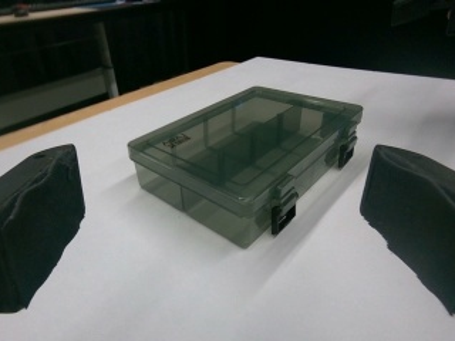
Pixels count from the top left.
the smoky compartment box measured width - 20.4 centimetres
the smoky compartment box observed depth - 28.6 centimetres
